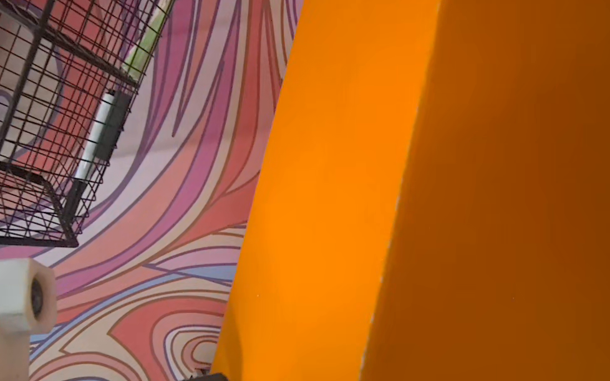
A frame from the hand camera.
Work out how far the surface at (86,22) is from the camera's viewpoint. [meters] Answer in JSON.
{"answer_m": 0.380}
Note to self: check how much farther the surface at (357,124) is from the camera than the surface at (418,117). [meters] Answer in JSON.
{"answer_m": 0.027}
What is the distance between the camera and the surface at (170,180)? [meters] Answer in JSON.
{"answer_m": 0.495}
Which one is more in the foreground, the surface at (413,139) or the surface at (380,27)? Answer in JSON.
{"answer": "surface at (413,139)"}
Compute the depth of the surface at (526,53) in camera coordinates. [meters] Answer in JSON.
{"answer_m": 0.106}
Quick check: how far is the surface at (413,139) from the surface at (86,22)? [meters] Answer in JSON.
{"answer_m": 0.376}
